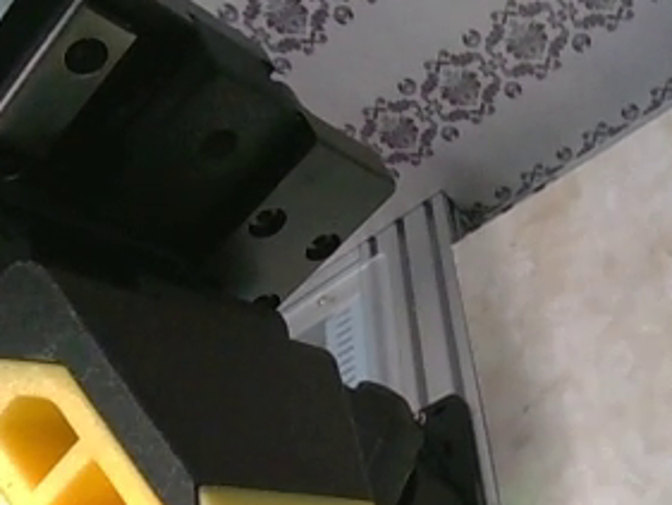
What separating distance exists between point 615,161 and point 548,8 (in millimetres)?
120

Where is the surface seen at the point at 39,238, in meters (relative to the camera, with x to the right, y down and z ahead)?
(-0.042, -0.002, 0.134)

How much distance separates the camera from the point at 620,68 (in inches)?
29.15

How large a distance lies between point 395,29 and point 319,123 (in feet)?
1.880

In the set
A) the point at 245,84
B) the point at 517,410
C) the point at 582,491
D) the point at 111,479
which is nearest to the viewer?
the point at 111,479

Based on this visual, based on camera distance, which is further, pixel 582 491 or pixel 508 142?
pixel 508 142

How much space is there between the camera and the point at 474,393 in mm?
641

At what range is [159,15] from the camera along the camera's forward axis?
0.135 meters

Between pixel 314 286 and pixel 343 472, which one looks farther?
pixel 314 286

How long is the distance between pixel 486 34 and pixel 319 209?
1.921ft

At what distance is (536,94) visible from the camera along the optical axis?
0.751m

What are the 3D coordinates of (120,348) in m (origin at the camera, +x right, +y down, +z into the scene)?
(-0.027, 0.012, 0.115)

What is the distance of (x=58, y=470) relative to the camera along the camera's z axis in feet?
0.380

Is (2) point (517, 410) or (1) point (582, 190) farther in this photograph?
(1) point (582, 190)

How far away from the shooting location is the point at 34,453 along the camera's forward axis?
12.0 centimetres

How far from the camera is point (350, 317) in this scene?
30.91 inches

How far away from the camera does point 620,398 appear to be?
55.9 cm

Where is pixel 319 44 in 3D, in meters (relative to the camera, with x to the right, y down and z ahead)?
(-0.013, -0.149, 0.713)

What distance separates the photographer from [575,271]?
64.8 cm

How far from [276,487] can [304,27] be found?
618 millimetres

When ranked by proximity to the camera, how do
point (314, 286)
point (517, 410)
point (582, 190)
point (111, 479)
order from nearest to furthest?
point (111, 479), point (517, 410), point (582, 190), point (314, 286)

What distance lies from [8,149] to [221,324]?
39 millimetres

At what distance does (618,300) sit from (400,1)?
0.262 metres
